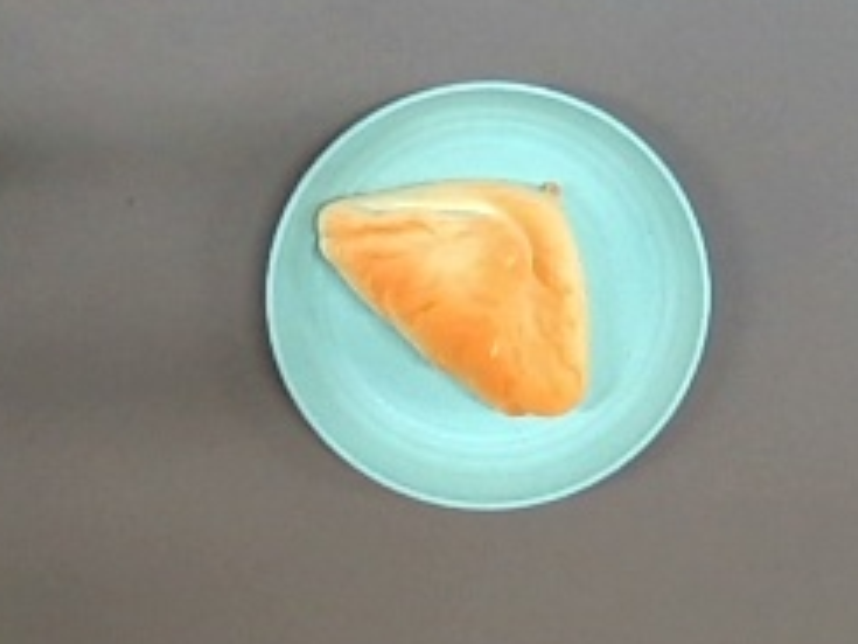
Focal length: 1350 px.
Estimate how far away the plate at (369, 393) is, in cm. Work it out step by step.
True size ≈ 20.0 cm
Edges: (267, 295), (709, 295)
Size in the image = 709 − 267 = 442 px
Distance from the camera = focal length × true size / size in the image = 1350 × 20.0 / 442 = 61.1 cm
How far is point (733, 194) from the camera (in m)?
0.620
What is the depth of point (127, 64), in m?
0.604
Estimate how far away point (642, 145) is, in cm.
59.8
